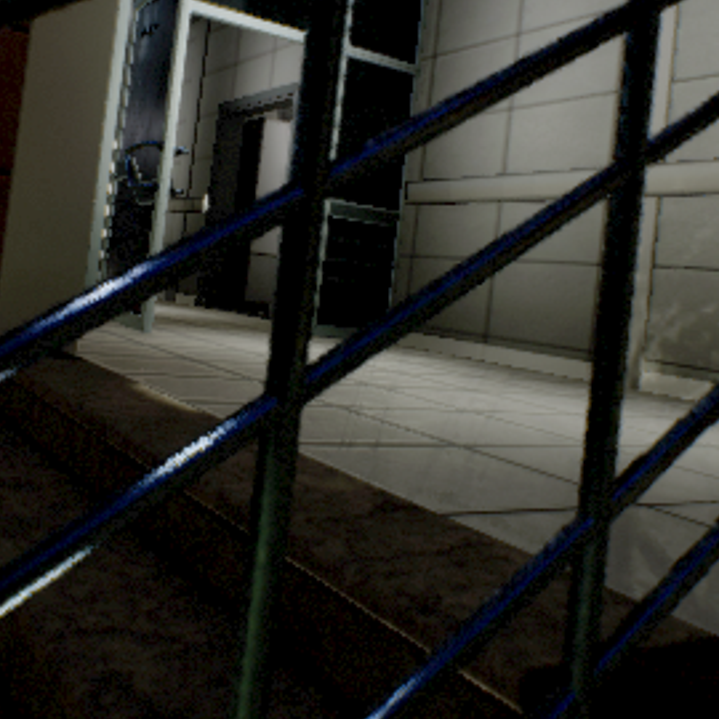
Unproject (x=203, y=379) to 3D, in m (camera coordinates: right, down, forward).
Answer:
(-0.51, 0.05, 2.71)

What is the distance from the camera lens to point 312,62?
0.46 metres

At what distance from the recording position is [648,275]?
4.60 m

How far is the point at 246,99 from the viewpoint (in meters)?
8.31

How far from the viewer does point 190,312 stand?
23.7ft

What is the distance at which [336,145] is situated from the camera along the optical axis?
5864 millimetres

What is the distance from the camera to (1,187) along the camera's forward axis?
2.76m

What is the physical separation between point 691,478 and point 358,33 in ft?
15.2

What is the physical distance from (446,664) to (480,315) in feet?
16.7

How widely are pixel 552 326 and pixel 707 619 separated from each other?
4140 millimetres

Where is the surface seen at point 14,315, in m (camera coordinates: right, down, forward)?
(-1.19, -0.16, 2.83)

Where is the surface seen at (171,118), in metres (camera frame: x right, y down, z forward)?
(-0.96, -1.24, 4.14)

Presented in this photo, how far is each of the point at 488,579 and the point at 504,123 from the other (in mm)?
4794

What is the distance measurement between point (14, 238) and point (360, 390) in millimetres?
1300

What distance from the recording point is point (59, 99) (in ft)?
9.20

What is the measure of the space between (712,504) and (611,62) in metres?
3.70

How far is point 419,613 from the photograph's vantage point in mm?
967

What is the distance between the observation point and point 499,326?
5.47 meters
